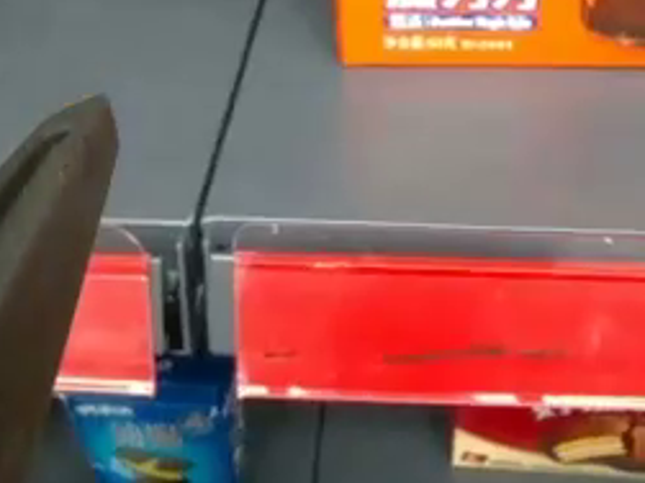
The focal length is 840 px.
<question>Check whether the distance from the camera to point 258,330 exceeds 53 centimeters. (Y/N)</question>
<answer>N</answer>
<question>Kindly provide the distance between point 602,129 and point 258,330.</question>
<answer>My estimate is 12.0 centimeters.</answer>
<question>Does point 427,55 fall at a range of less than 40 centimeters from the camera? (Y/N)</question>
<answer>Y</answer>
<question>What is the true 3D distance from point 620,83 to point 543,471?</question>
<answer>approx 42.7 centimeters</answer>
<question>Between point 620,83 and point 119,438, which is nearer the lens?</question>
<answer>It looks like point 620,83 is nearer.</answer>
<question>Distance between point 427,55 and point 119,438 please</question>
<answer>Straight line: 38.8 centimeters.</answer>
